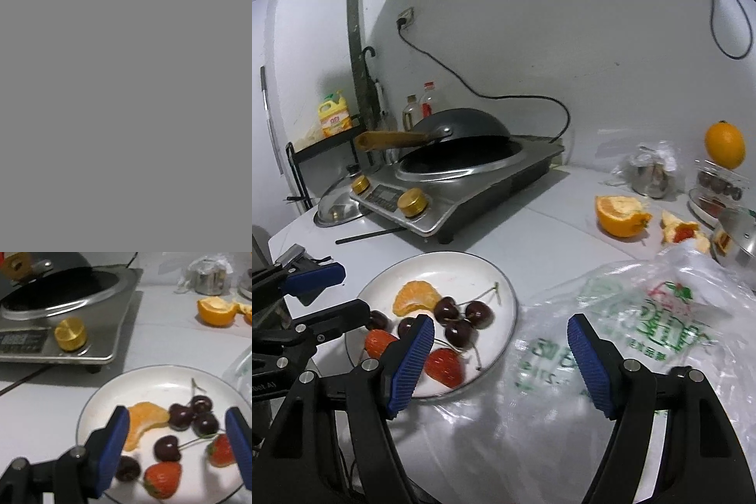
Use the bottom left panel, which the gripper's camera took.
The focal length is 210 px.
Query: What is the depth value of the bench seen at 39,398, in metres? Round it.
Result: 0.29 m
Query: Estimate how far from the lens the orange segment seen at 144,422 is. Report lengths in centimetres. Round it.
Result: 21 cm
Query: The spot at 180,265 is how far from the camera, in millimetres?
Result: 593 mm
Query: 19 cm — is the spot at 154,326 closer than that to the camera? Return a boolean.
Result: false
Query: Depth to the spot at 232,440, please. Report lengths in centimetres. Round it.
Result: 10 cm
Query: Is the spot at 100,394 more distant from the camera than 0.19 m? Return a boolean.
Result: true
